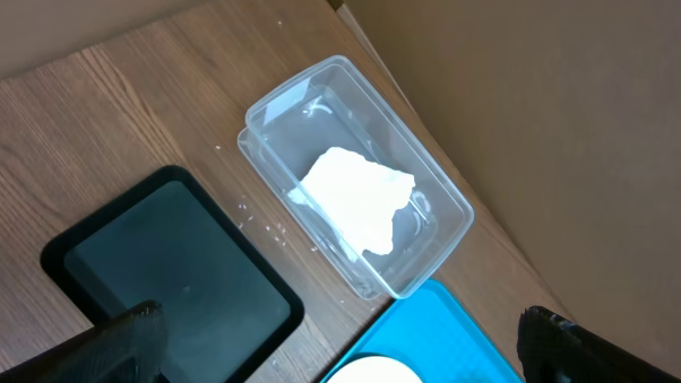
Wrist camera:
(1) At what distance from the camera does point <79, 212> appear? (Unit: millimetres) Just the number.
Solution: 459
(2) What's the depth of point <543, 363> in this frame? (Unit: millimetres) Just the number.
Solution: 84
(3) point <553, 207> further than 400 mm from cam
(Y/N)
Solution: Y
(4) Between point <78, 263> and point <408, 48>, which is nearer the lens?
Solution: point <78, 263>
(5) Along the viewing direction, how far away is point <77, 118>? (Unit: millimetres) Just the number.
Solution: 488
